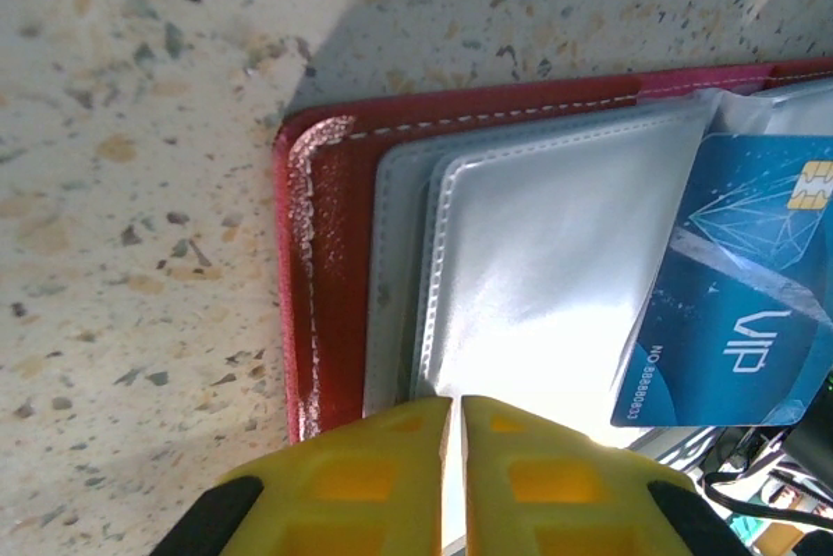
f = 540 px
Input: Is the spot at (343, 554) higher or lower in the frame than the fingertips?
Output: Lower
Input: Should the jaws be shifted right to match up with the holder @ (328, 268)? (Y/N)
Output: N
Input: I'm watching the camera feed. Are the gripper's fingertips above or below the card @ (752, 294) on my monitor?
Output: Below
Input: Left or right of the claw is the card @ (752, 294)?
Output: Right
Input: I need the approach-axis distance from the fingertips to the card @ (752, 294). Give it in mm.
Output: Around 33 millimeters
